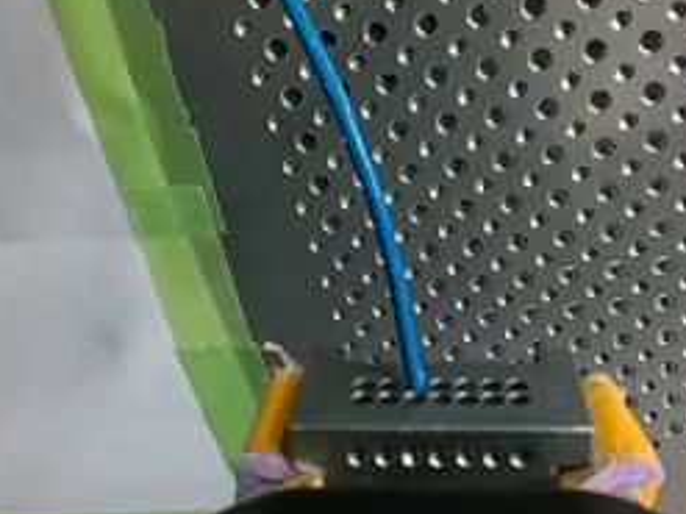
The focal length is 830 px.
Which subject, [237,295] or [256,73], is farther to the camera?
[237,295]

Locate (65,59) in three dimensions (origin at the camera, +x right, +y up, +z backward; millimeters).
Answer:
(-110, 79, -351)

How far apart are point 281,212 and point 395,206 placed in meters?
0.050

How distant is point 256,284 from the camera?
39.6cm

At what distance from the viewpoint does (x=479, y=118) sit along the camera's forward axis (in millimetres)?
327

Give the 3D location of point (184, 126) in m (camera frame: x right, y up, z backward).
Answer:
(-0.065, 0.054, -0.355)

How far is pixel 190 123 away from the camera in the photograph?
0.355 m

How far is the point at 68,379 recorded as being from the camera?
0.462 m

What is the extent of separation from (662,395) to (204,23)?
26.4cm

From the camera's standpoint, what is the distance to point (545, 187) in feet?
1.111

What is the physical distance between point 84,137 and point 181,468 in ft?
0.674

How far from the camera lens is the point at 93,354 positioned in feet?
1.465

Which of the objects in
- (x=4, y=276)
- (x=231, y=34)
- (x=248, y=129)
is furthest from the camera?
(x=4, y=276)

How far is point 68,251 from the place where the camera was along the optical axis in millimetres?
411

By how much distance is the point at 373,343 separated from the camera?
40.5 centimetres

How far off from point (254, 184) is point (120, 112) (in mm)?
60
